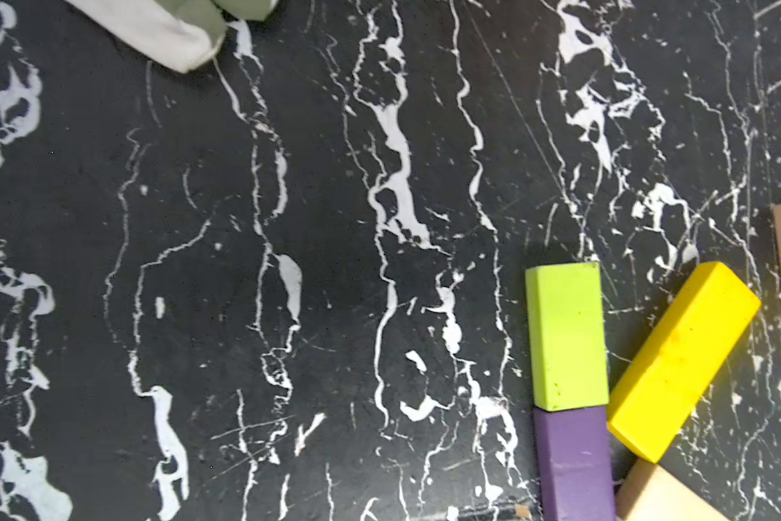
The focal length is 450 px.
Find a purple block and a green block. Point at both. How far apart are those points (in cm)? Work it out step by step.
Purple block: at (575, 462), depth ≈ 19.9 cm
Green block: at (565, 304), depth ≈ 19.9 cm
Gap across the image ≈ 6.6 cm
Depth gap = 19.9 - 19.9 = 0.0 cm
Straight-line distance = √(gap across the image² + depth gap²) = √(6.6² + 0.0²) = 6.6 cm
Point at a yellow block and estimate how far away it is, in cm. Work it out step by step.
Pixel: (659, 390)
Edges: (624, 443), (735, 276)
Apparent size = √((735 - 624)² + (443 - 276)²) = 201 px
Actual size ≈ 9.2 cm
Depth = focal length · actual size / apparent size = 450 · 9.2 / 201 = 20.6 cm
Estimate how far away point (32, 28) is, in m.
0.182
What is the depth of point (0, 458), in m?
0.179
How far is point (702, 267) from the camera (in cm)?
21.9
